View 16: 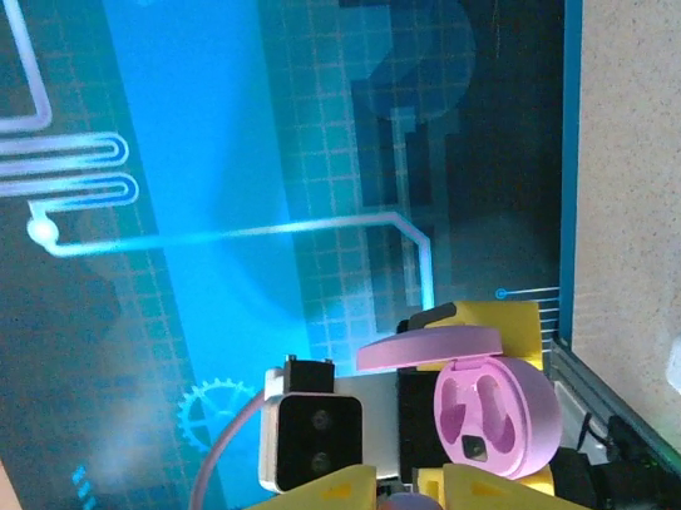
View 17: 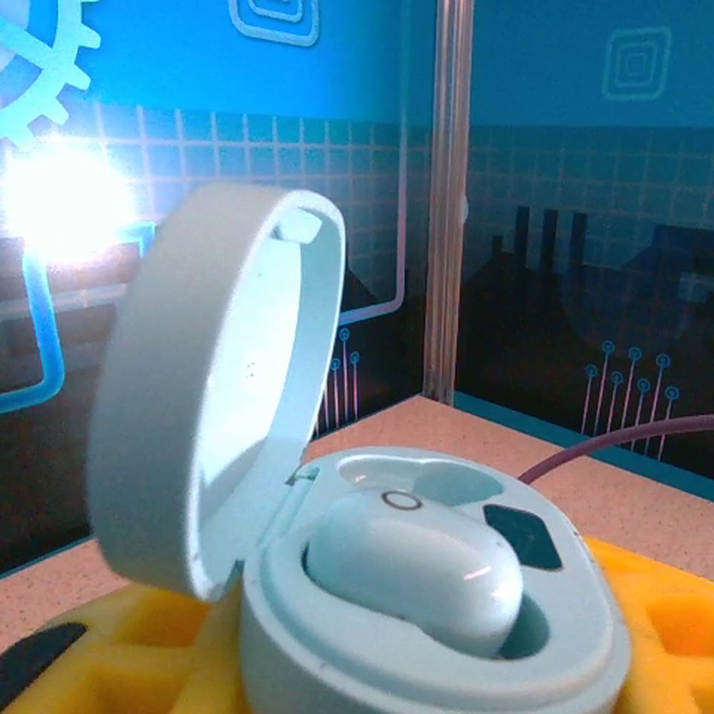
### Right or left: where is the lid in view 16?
right

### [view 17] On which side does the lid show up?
left

